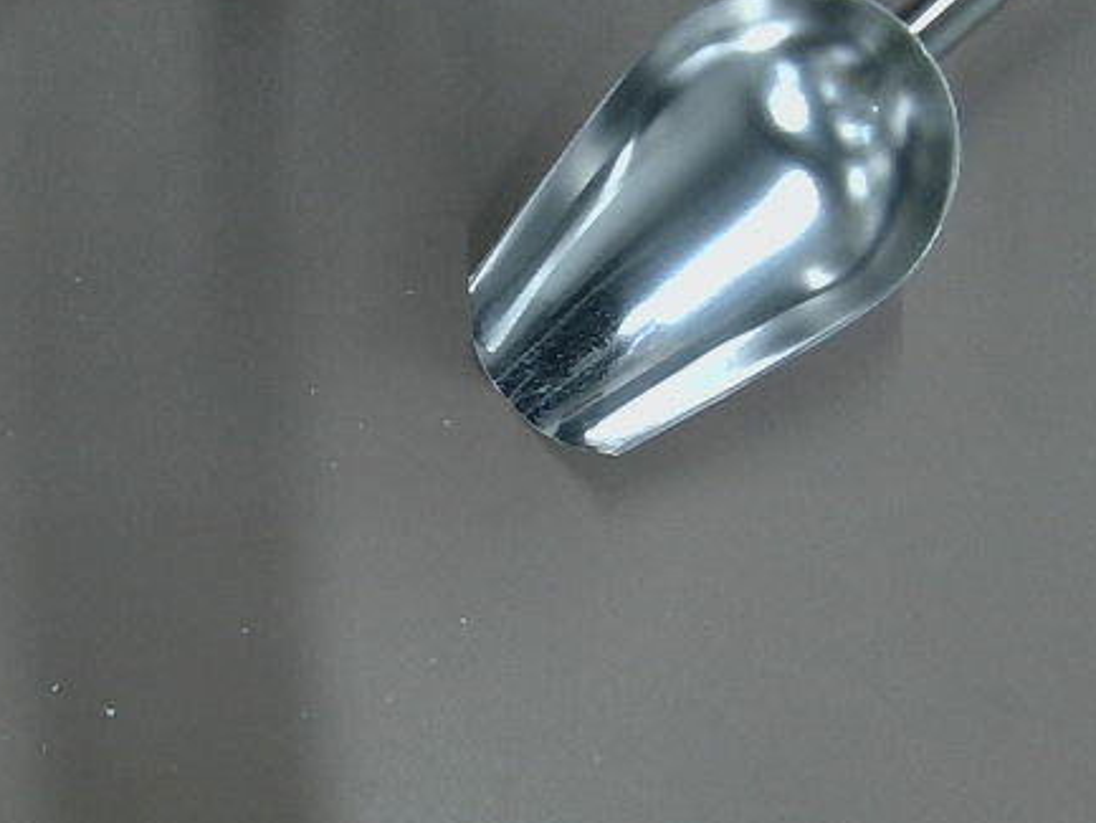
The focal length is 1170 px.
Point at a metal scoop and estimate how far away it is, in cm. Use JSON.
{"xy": [755, 186], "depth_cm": 34.5}
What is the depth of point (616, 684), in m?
0.375
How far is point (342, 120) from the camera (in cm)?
36.9
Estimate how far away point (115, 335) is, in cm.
37.5
